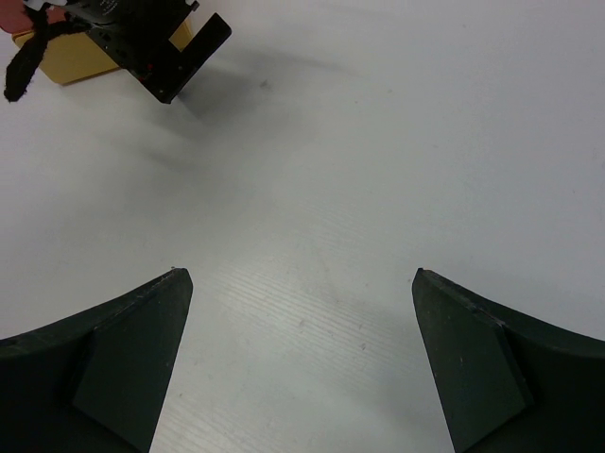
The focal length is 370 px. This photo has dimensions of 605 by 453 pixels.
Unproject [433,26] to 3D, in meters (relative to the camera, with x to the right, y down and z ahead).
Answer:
(0.157, -0.233, 0.432)

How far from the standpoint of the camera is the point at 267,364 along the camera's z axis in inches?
11.74

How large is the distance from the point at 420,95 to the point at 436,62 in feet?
0.170

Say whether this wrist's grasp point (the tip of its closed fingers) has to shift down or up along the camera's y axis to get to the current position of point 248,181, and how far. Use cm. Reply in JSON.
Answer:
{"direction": "up", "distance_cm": 6.4}

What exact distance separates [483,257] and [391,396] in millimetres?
138

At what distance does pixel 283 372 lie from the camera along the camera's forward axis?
11.59 inches

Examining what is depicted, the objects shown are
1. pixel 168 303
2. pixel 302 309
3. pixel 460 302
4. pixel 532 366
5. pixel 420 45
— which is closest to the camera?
pixel 532 366

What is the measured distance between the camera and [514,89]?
38.1 cm

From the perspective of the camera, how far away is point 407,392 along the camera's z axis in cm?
27.7

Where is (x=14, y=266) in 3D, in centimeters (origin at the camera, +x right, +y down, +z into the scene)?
(-28.4, 4.1, 36.7)

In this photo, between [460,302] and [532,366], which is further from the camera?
[460,302]

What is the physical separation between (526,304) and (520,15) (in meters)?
0.340

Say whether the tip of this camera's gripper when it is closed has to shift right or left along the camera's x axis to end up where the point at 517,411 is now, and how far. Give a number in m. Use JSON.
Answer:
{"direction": "right", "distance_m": 0.045}

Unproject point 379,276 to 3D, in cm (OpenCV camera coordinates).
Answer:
(6.8, 4.3, 31.7)

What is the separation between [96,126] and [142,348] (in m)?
0.409

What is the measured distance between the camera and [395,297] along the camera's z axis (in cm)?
30.8

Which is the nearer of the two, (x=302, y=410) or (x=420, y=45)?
(x=302, y=410)

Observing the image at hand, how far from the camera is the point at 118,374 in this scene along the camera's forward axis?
92 mm

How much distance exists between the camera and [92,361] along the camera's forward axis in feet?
0.266

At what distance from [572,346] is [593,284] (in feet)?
0.946

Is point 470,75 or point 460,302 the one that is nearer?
point 460,302

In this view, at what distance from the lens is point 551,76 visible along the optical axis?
382mm

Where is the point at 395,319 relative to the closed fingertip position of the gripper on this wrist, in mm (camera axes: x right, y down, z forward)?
(78, 56, 151)

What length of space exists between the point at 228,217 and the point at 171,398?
0.536ft

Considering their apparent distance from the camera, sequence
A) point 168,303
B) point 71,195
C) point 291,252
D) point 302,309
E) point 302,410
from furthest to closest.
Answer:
point 71,195 > point 291,252 > point 302,309 > point 302,410 > point 168,303

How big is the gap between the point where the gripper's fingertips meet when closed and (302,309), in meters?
0.172

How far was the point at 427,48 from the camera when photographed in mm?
419
